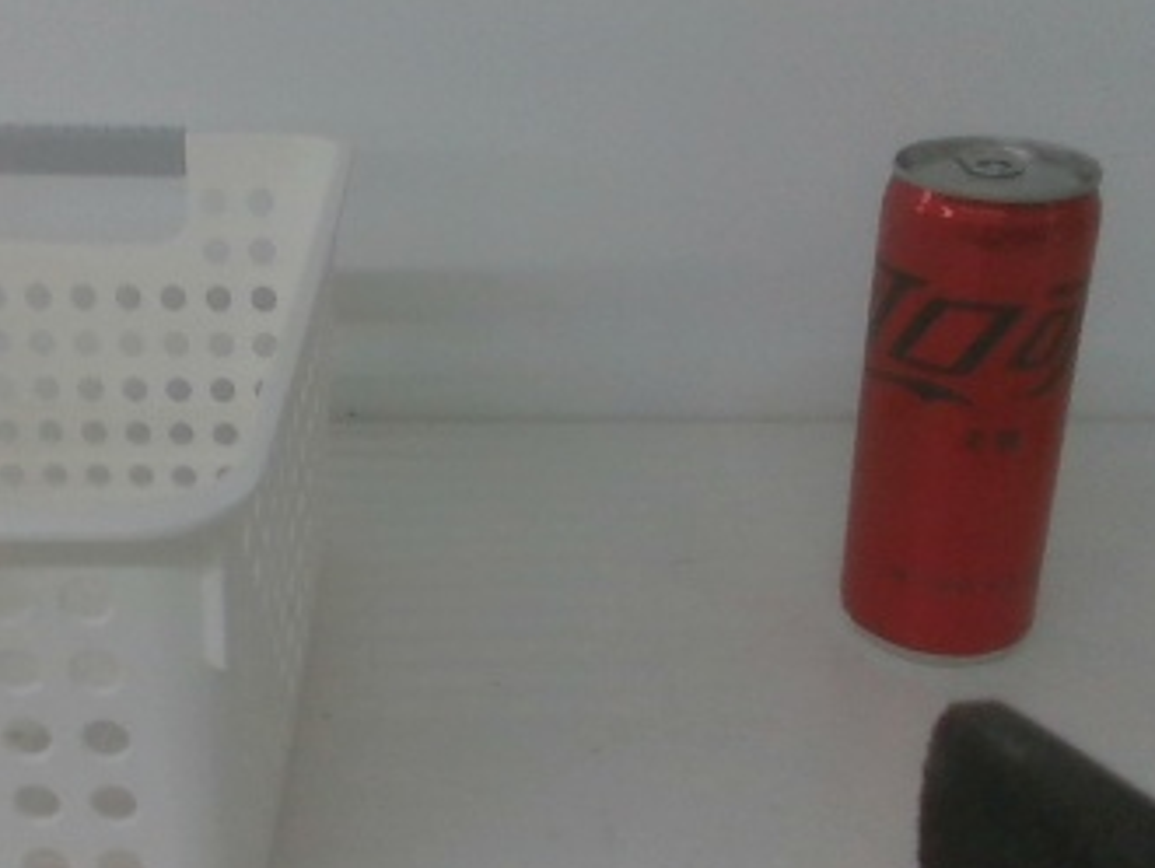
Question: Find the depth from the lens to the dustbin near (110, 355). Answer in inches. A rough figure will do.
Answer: It's 21in away.

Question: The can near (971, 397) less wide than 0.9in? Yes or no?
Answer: No

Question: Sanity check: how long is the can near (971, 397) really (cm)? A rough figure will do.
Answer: Around 15cm long.

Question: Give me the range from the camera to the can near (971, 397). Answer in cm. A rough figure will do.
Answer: The depth is 42cm.

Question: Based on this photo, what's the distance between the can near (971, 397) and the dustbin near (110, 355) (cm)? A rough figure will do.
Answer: It's about 28cm.

